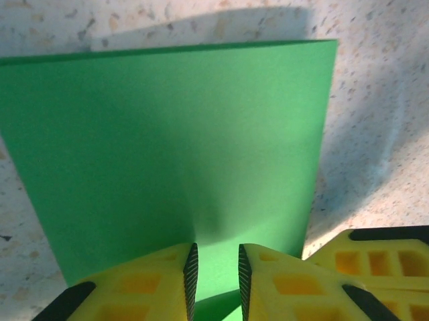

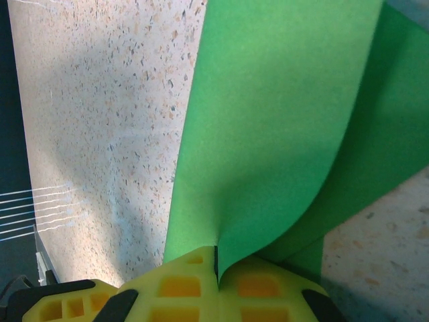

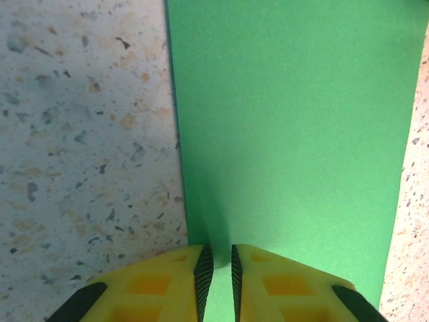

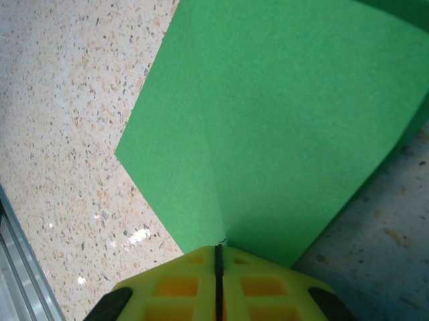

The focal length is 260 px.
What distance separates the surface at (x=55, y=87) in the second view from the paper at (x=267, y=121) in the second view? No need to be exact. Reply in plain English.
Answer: Straight-line distance, the surface at (x=55, y=87) in the second view to the paper at (x=267, y=121) in the second view: 296mm.
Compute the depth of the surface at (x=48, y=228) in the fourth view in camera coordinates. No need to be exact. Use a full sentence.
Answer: The camera's distance to the surface at (x=48, y=228) in the fourth view comes out to 194mm.
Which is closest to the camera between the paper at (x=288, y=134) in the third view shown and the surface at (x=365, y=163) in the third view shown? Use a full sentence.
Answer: The paper at (x=288, y=134) in the third view shown and the surface at (x=365, y=163) in the third view shown differ in depth, and the closer of them is the paper at (x=288, y=134) in the third view shown.
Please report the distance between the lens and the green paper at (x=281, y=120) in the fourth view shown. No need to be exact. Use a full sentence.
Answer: Measured from the camera, the green paper at (x=281, y=120) in the fourth view shown is 74mm away.
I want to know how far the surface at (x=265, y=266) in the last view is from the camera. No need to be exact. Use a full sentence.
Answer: The distance from the camera to the surface at (x=265, y=266) in the last view is 74mm.
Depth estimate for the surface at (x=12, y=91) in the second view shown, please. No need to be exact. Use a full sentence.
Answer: The surface at (x=12, y=91) in the second view shown sits 584mm from the camera.
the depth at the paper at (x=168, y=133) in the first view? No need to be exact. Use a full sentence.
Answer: From the lens, the paper at (x=168, y=133) in the first view is about 69mm away.
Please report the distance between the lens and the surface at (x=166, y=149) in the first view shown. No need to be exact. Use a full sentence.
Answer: The distance between the lens and the surface at (x=166, y=149) in the first view shown is 71mm.
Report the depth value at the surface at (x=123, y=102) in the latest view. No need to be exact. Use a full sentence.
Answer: The depth of the surface at (x=123, y=102) in the latest view is 131mm.
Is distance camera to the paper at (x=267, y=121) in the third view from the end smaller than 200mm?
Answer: Yes.
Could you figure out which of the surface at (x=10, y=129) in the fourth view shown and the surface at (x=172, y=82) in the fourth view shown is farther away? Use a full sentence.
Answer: Given the surface at (x=10, y=129) in the fourth view shown and the surface at (x=172, y=82) in the fourth view shown, the farther one from the lens is the surface at (x=10, y=129) in the fourth view shown.
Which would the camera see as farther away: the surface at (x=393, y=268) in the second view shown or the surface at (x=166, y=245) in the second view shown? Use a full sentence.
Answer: Of the pair the surface at (x=393, y=268) in the second view shown and the surface at (x=166, y=245) in the second view shown, the one farther out is the surface at (x=166, y=245) in the second view shown.
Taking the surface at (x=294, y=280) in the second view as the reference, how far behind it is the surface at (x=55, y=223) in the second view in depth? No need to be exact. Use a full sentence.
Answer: The front-to-back separation from the surface at (x=294, y=280) in the second view back to the surface at (x=55, y=223) in the second view is 327mm.
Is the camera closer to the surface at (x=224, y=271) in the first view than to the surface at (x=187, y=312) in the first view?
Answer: No.
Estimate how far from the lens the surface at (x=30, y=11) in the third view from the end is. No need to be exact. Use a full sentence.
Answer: The z-distance from the camera to the surface at (x=30, y=11) in the third view from the end is 345mm.
